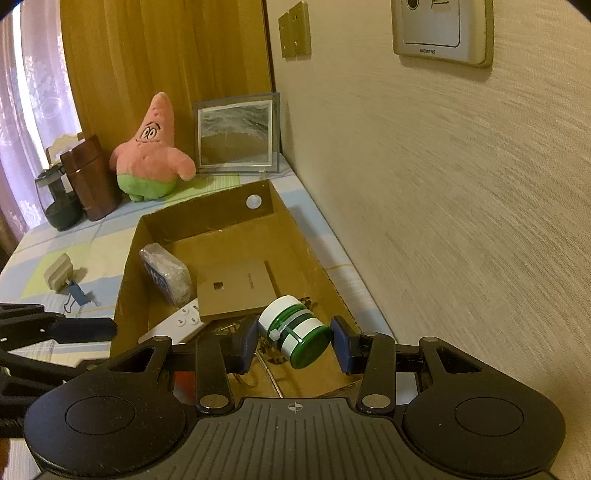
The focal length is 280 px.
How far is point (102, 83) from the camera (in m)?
0.441
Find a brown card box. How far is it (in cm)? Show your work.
Pixel: (236, 288)
Opposite edges: (197, 294), (273, 279)
Span in pixels = √((273 − 197)² + (294 − 279)²) = 77 px
Physical span ≈ 9.1 cm
Distance = focal length × physical span / span in pixels = 280 × 9.1 / 77 = 33.1 cm
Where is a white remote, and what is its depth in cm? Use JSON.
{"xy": [177, 325], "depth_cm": 27.5}
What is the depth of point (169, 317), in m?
0.284
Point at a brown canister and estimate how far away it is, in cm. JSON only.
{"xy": [89, 177], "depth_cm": 48.9}
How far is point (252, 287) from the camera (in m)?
0.314
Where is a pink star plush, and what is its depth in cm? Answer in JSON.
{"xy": [151, 155], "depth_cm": 49.5}
